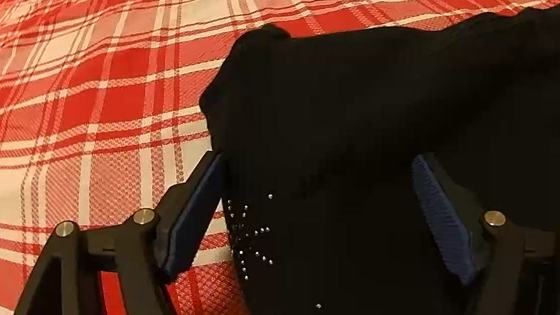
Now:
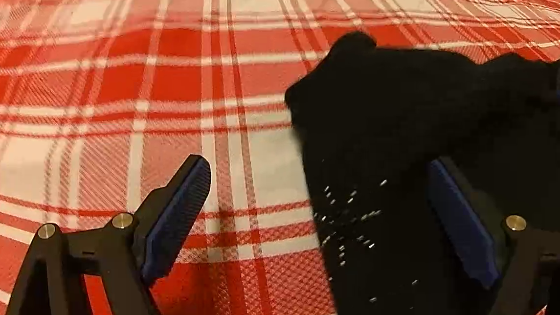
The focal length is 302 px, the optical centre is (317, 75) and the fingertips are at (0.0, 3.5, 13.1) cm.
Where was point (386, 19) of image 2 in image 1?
[338, 4]
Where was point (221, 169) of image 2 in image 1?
[156, 181]
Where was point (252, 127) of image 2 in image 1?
[184, 137]
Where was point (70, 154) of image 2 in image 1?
[38, 180]
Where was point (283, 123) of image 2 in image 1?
[207, 131]
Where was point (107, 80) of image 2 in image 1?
[67, 109]
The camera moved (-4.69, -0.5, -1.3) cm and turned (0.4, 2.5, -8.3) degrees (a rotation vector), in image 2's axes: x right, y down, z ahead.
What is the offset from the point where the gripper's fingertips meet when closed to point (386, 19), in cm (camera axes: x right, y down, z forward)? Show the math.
In image 1: (338, 4)
Lens distortion: small
With the camera's turn undone = (338, 4) rotated by (-0.4, -2.5, 8.3) degrees = (335, 9)
Shift in x = 335 - 386 = -51 px
Pixels from centre = 335 - 317 = 18 px
Depth = (focal length * move right - pixels from centre * move ahead) / shift = (302 * (-4.69) - 18 * (-1.3)) / (-51) = (-1416.38 - (-23.4)) / (-51) = -1392.98 / (-51) = 27.3 cm
Right of the camera ≈ 6.5 cm
Down from the camera ≈ -5.3 cm
From the fingertips = (right, down, depth) - fingertips = (6.5, -5.3, 27.3) - (0.0, 3.5, 13.1) = (6.5, -8.8, 14.2) cm
Between the fingers? no
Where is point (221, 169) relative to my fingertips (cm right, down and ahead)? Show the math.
In image 1: (156, 181)
Lens distortion: too large to triangulate
Estimated depth ≈ 14.1 cm
Right of the camera ≈ -4.8 cm
Down from the camera ≈ 4.7 cm
From the fingertips = (right, down, depth) - fingertips = (-4.8, 4.7, 14.1) - (0.0, 3.5, 13.1) = (-4.8, 1.2, 1.0) cm
Between the fingers? maybe
